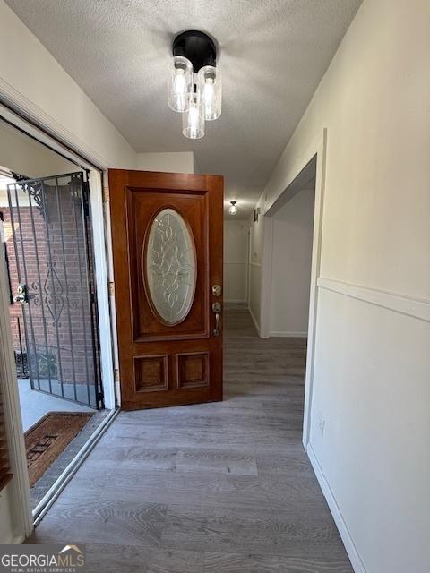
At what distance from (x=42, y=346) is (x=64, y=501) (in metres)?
1.57

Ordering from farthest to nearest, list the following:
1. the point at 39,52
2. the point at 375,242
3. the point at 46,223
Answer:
1. the point at 46,223
2. the point at 39,52
3. the point at 375,242

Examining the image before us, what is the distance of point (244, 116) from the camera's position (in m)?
1.96

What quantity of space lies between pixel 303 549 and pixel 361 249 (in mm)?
1445

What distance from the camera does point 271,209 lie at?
12.0 ft

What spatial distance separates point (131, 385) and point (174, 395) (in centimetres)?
40

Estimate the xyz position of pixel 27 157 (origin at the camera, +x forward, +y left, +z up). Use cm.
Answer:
(224, 167, 115)

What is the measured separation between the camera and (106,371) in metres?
2.24

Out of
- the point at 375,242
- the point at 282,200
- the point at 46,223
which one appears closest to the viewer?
the point at 375,242

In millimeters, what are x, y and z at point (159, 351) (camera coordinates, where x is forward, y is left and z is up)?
(2252, 501, -582)

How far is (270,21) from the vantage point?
3.86ft

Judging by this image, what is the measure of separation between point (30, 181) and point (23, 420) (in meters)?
2.12

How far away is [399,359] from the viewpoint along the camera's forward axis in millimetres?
871

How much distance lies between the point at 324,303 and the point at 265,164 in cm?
216

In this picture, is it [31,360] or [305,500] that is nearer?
[305,500]

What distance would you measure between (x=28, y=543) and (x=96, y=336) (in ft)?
4.23

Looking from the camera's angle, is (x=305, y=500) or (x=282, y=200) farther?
(x=282, y=200)

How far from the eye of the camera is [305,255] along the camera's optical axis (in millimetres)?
4227

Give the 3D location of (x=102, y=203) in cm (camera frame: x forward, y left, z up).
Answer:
(206, 92, 68)

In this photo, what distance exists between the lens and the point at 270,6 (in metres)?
1.11

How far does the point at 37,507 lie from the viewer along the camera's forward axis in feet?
4.51

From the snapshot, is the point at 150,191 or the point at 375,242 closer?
the point at 375,242

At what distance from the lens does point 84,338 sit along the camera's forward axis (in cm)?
232
